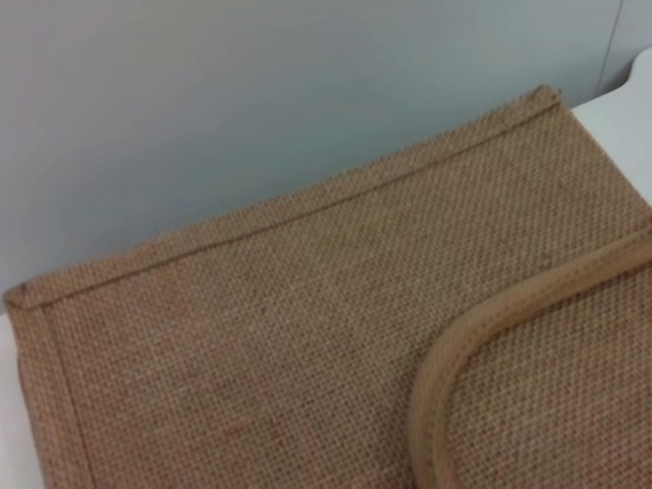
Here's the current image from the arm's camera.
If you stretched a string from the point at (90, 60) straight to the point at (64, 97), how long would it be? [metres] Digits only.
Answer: 0.019
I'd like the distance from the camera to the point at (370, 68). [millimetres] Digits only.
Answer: 325
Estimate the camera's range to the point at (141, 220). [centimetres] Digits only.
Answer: 31.6
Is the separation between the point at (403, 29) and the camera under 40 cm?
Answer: yes
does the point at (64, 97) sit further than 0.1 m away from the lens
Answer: yes
